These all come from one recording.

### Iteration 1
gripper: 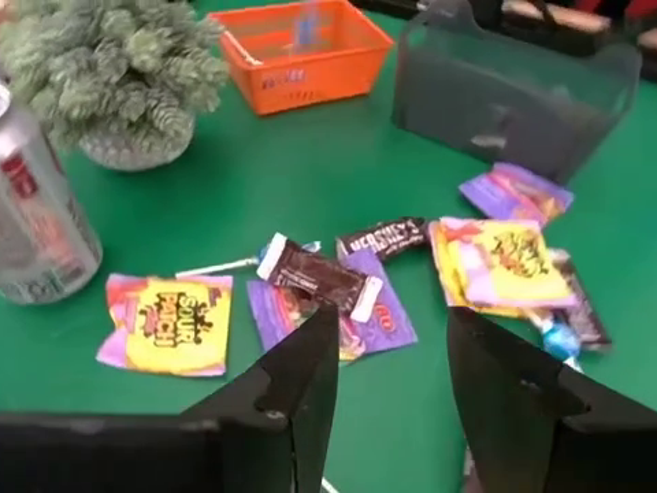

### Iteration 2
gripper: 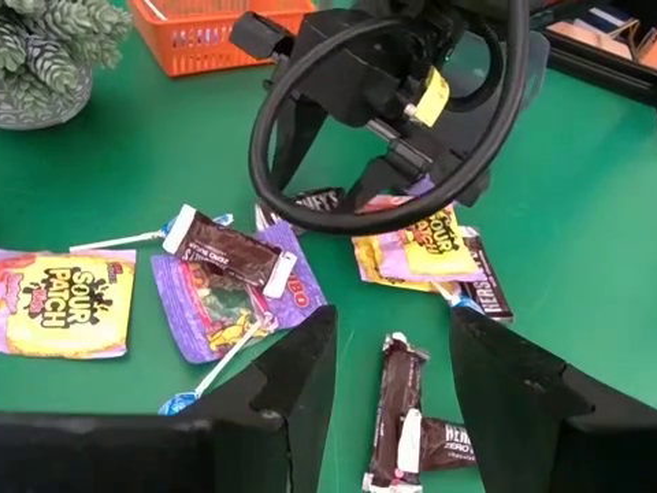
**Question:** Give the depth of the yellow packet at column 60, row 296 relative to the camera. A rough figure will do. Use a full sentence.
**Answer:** The distance between the lens and the yellow packet at column 60, row 296 is 24 cm.

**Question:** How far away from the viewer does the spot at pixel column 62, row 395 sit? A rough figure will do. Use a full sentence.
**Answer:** The camera sees the spot at pixel column 62, row 395 at a depth of 23 cm.

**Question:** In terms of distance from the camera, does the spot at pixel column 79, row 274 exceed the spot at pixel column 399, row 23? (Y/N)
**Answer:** Y.

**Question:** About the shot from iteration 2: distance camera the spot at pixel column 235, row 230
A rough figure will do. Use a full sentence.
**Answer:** The camera's distance to the spot at pixel column 235, row 230 comes out to 28 cm.

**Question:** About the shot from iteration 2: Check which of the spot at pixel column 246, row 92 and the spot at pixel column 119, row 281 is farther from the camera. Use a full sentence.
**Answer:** Seen from the camera, of the spot at pixel column 246, row 92 and the spot at pixel column 119, row 281 the further one is the spot at pixel column 246, row 92.


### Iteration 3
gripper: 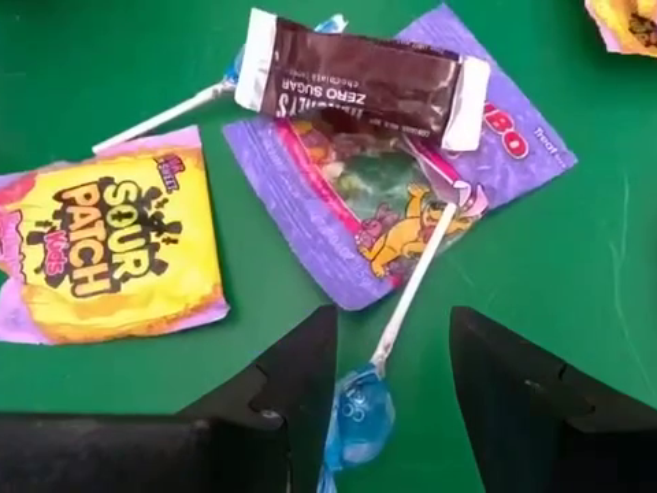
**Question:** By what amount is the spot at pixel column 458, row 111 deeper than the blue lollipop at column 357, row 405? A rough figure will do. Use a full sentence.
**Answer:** The extra depth of the spot at pixel column 458, row 111 over the blue lollipop at column 357, row 405 is 3 cm.

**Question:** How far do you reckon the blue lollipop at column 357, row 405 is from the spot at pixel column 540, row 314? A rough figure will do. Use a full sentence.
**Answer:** The Euclidean distance from the blue lollipop at column 357, row 405 to the spot at pixel column 540, row 314 measures 6 cm.

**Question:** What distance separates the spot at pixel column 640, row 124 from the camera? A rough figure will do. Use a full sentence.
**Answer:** The depth of the spot at pixel column 640, row 124 is 14 cm.


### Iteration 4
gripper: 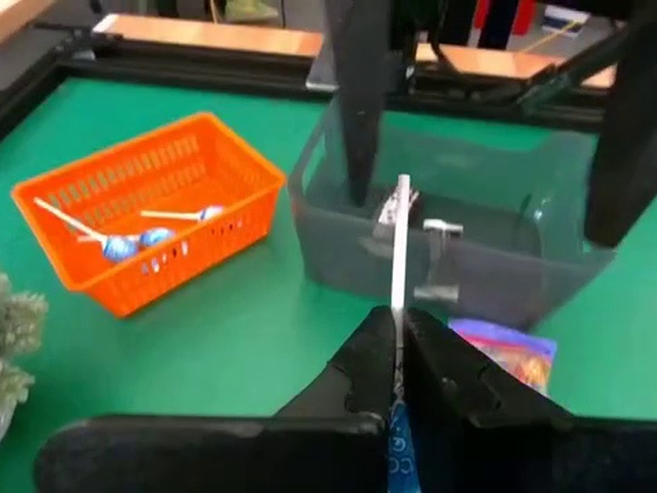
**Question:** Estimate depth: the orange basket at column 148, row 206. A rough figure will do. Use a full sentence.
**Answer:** The orange basket at column 148, row 206 is at a depth of 37 cm.

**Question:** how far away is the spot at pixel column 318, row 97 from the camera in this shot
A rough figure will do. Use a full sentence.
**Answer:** The range from the camera to the spot at pixel column 318, row 97 is 48 cm.

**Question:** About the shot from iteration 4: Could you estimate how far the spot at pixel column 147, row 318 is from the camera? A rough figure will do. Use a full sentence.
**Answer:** Looking through the camera, the spot at pixel column 147, row 318 is about 30 cm away.

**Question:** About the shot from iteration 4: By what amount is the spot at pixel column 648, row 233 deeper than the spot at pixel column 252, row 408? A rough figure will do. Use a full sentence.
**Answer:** The depth gap between the spot at pixel column 252, row 408 and the farther spot at pixel column 648, row 233 is 10 cm.

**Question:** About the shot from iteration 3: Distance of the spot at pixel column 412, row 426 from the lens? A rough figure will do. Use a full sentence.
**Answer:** The distance between the lens and the spot at pixel column 412, row 426 is 12 cm.

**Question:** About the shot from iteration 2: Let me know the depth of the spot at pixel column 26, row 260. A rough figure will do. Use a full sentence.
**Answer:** The distance from the camera to the spot at pixel column 26, row 260 is 25 cm.

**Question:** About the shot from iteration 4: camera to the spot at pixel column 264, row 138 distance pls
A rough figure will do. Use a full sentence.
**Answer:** The spot at pixel column 264, row 138 lies at roughly 44 cm from the camera.

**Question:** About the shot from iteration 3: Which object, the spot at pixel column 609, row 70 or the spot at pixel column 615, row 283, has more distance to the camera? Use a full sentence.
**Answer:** Out of the spot at pixel column 609, row 70 and the spot at pixel column 615, row 283, the one further from the camera is the spot at pixel column 609, row 70.

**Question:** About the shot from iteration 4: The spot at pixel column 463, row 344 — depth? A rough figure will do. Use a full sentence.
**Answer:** The depth of the spot at pixel column 463, row 344 is 8 cm.

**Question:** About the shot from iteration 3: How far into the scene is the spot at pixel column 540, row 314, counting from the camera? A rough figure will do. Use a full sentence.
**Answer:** The depth of the spot at pixel column 540, row 314 is 13 cm.

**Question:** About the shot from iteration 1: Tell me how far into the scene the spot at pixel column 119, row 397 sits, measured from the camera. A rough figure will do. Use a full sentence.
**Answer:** The spot at pixel column 119, row 397 sits 25 cm from the camera.

